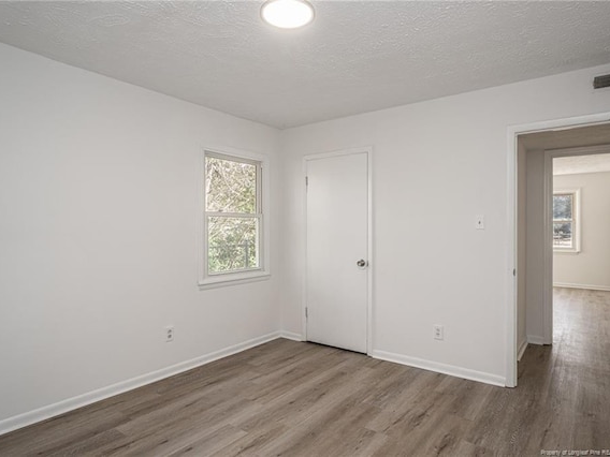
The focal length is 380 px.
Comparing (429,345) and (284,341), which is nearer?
(429,345)

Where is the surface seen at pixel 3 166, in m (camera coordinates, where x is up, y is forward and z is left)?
(0.40, 2.50, 1.94)

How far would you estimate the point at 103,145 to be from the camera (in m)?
3.02

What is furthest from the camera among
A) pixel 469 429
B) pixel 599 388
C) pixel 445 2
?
pixel 599 388

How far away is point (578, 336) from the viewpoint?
15.1 ft

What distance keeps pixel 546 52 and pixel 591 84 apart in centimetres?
57

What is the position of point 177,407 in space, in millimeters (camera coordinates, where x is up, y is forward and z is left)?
(-1329, 2867, 945)

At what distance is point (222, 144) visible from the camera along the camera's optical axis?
397 cm

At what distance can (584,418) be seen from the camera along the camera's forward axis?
2.61 metres

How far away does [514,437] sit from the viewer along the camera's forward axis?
2411 millimetres

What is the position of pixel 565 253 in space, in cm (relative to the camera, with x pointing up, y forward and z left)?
(-55, 828, -571)

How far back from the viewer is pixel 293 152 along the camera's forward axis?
15.1 ft

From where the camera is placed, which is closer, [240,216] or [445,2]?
[445,2]

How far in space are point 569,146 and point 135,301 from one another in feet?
15.7

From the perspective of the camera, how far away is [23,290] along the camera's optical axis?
102 inches

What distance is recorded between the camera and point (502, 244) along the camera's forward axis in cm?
319

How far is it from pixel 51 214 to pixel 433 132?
319cm

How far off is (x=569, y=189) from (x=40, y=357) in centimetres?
956

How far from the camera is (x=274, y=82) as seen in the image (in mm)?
3142

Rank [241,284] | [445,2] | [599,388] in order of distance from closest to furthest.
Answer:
[445,2] < [599,388] < [241,284]

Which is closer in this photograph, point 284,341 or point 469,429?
point 469,429

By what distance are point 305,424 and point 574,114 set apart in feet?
9.90

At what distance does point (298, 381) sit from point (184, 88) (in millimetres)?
2707
